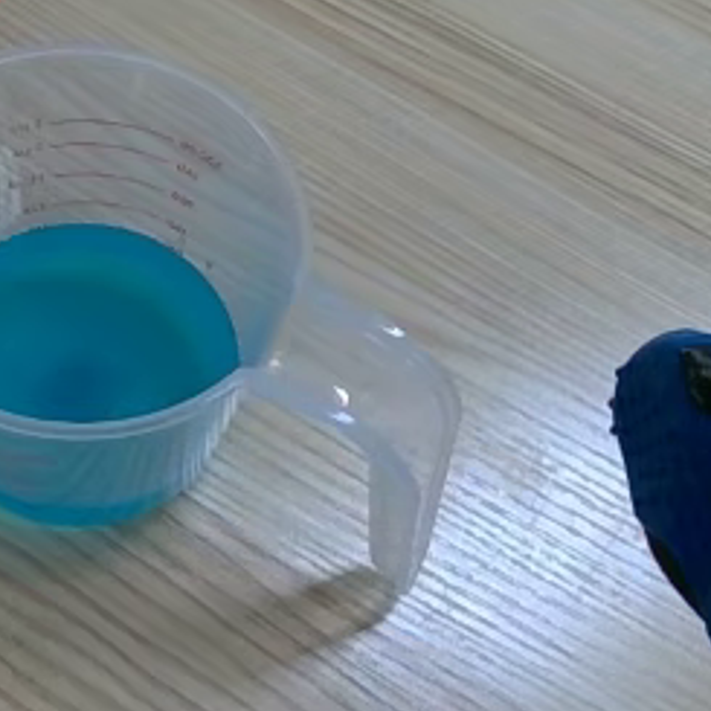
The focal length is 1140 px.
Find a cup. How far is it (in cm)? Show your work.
Pixel: (65, 134)
Opposite edges: (104, 519), (189, 78)
Apparent size = √((189 - 104)² + (519 - 78)²) = 449 px
Physical size ≈ 10.6 cm
Depth = focal length · physical size / apparent size = 1140 · 10.6 / 449 = 26.9 cm
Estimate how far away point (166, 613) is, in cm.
28.7
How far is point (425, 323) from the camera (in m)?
0.34
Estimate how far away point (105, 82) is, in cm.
25.8
